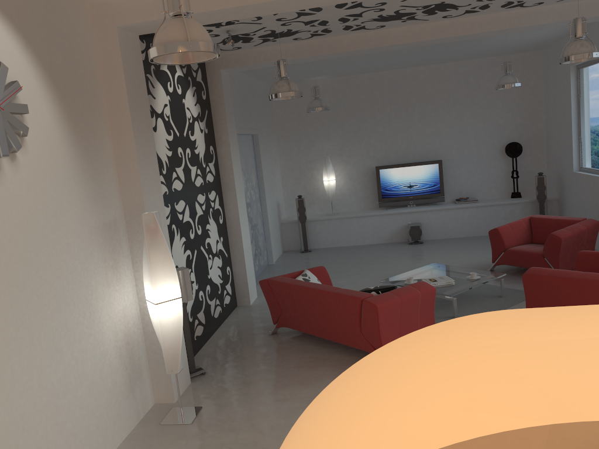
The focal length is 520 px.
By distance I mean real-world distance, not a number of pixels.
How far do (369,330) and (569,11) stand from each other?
4579 millimetres

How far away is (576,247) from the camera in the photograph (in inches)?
274

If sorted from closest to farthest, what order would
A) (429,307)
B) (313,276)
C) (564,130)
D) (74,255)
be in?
(74,255), (429,307), (313,276), (564,130)

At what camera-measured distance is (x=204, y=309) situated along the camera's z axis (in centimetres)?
618

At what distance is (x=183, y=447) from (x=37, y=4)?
3.37 m

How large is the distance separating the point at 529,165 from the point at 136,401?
909cm

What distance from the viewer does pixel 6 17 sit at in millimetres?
3247

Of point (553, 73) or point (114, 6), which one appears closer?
point (114, 6)

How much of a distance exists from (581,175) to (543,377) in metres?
9.04

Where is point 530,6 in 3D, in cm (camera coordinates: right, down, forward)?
(273, -258, 613)

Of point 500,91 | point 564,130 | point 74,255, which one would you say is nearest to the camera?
point 74,255

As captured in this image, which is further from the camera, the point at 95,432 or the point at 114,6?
the point at 114,6

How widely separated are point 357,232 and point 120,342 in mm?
7087

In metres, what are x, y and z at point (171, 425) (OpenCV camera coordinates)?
(-1.07, 1.68, 4.32)

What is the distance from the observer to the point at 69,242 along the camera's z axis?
3.70 meters

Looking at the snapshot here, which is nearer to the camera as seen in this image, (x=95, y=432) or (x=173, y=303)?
(x=95, y=432)

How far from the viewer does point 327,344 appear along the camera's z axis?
5.70m

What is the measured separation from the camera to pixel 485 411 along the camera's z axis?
33.3 inches

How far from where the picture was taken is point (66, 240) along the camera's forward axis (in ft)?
12.0

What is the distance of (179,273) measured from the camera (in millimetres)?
5044

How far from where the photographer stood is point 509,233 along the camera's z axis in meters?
7.58

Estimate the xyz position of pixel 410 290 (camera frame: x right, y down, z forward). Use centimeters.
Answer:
(107, 64, 503)

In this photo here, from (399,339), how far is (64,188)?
123 inches
